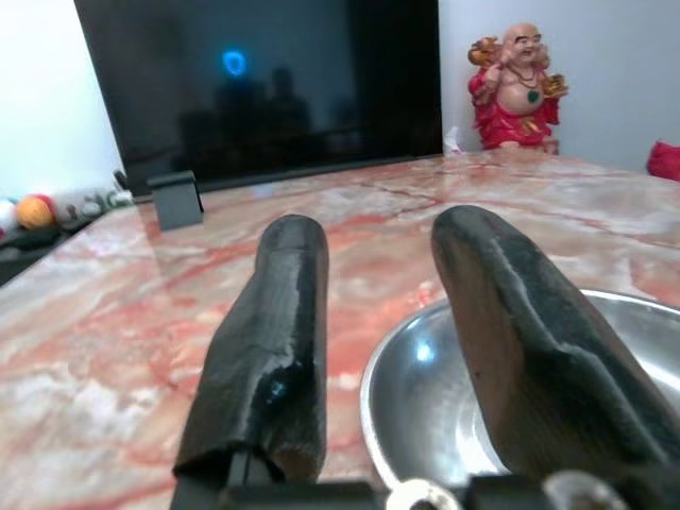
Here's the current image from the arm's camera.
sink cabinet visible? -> no
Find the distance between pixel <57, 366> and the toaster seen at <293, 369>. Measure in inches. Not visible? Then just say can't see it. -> can't see it
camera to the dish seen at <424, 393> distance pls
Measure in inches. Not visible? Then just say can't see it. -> 8.5 in
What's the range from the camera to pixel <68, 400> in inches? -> 10.8 in
